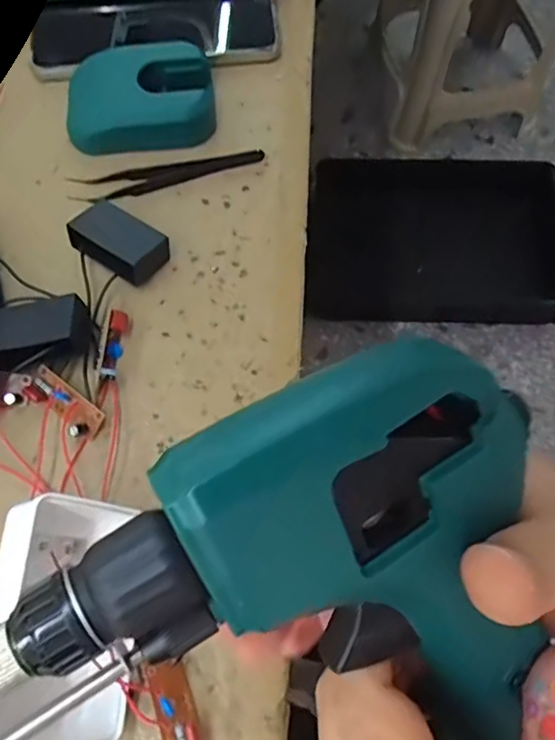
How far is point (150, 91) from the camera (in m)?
0.344
